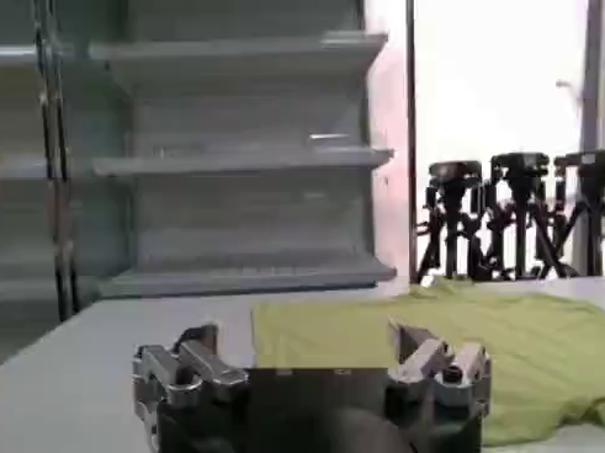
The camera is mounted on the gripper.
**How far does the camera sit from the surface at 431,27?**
1.77 m.

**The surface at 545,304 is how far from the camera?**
0.66 m from the camera.

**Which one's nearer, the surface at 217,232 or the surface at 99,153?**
Closer: the surface at 99,153

